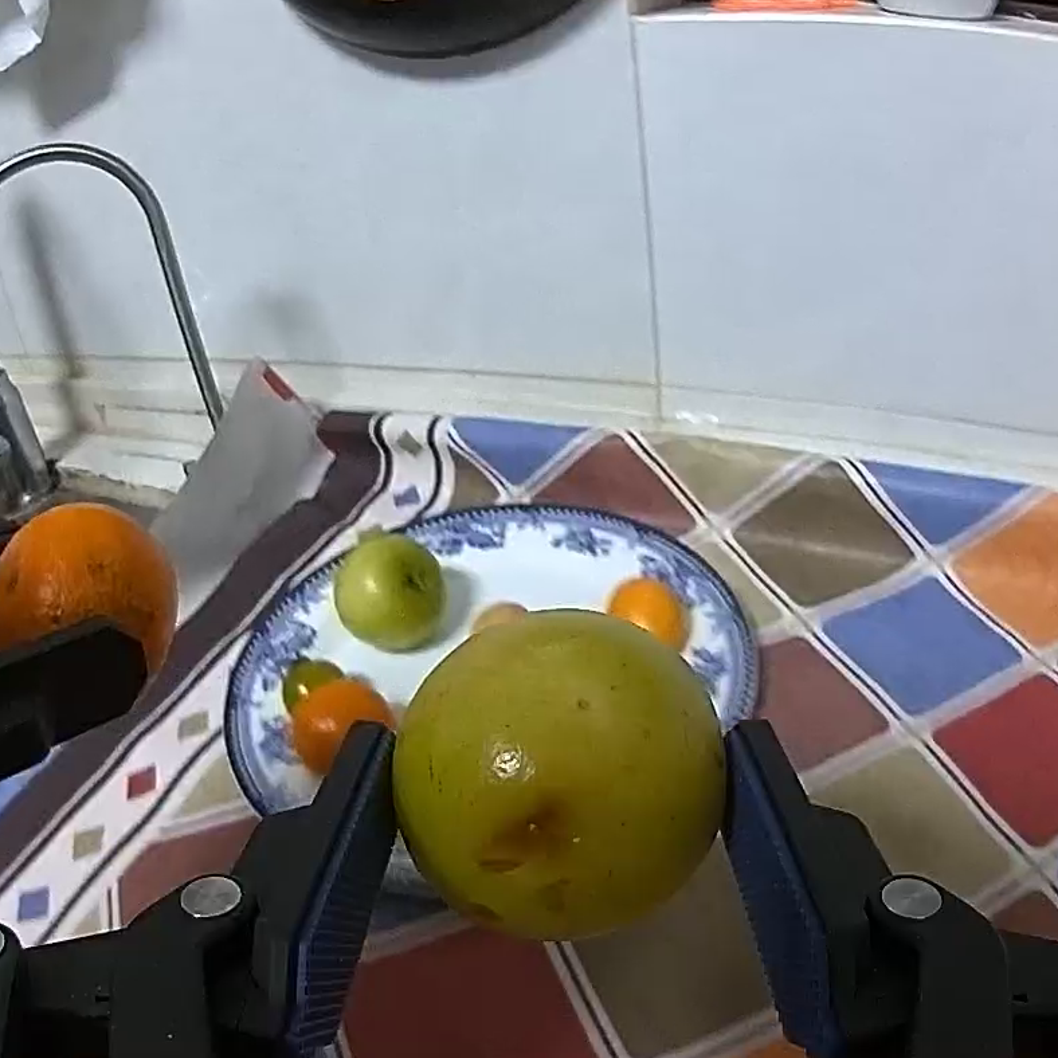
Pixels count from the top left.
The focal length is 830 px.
Input: In the wrist camera image, does the green apple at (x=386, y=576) need to be moved right or left to be at the large yellow-green fruit at (x=557, y=764)?
Output: right
Input: With respect to the large yellow-green fruit at (x=557, y=764), where is the green apple in depth from the camera: farther or closer?
Output: farther
Input: Suppose the fingers open to 8 cm. Is the green apple too wide to slip between them?
Output: no
